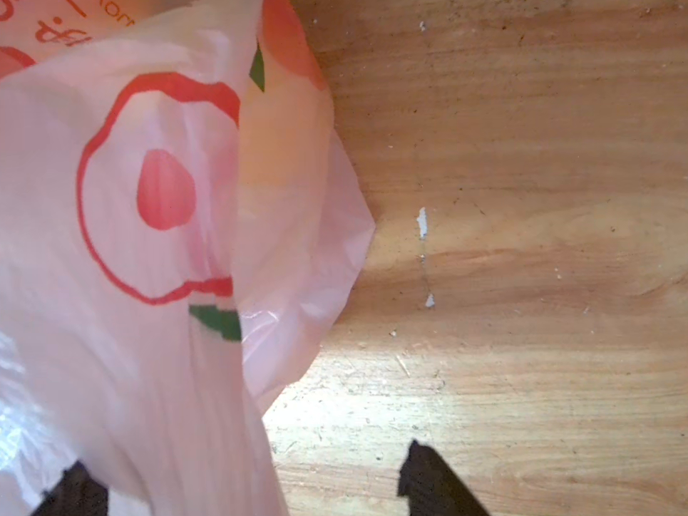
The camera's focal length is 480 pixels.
**how about the spot at pixel (674, 510), is it farther than 0.57 m from the camera
Write 1 for yes and 0 for no.**
0

**Distance of the spot at pixel (366, 53) relative to the spot at pixel (513, 80)? Measure in m. No need to be exact. Reply in plain English.**
roughly 0.06 m

**distance camera the spot at pixel (408, 231)
Measure in m. No need to be exact. Reply in plain English.**
0.23 m.

**Which one's nearer, the spot at pixel (129, 427) or the spot at pixel (513, 80)? Reply in plain English.**
The spot at pixel (129, 427) is the nearer one.

**So how far away from us is the spot at pixel (366, 53) in this picture? Measure in m. No need to be exact. Reply in plain English.**
The camera is 0.22 m from the spot at pixel (366, 53).

**What's the distance to the spot at pixel (456, 155) from the camera position? Measure in m. No need to be exact. Reply in plain English.**
0.22 m.

